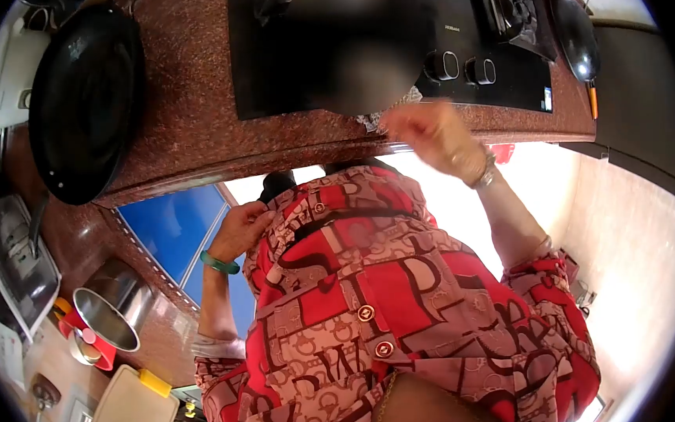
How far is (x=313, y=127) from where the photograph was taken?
35.3 cm

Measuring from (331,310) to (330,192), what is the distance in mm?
169

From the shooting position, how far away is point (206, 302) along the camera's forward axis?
29.0 cm

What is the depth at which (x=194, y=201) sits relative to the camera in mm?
1009

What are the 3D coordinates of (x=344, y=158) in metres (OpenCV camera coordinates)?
(0.011, -0.084, 0.386)

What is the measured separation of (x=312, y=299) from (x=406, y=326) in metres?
0.076

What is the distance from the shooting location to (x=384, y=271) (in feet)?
0.593

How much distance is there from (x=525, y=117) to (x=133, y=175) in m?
0.832

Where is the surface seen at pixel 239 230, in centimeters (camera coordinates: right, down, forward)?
(-13.9, 2.8, 32.5)

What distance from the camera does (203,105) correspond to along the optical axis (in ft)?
0.981

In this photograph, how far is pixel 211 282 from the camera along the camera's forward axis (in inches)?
11.65

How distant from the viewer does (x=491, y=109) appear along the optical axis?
40.1 centimetres

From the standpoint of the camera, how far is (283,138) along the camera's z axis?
13.66 inches

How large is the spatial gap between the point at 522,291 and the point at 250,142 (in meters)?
0.411

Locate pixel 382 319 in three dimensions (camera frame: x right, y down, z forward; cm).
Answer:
(3.3, 7.8, 15.9)

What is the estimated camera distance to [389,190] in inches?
13.04

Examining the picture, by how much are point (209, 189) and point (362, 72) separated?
3.033 ft
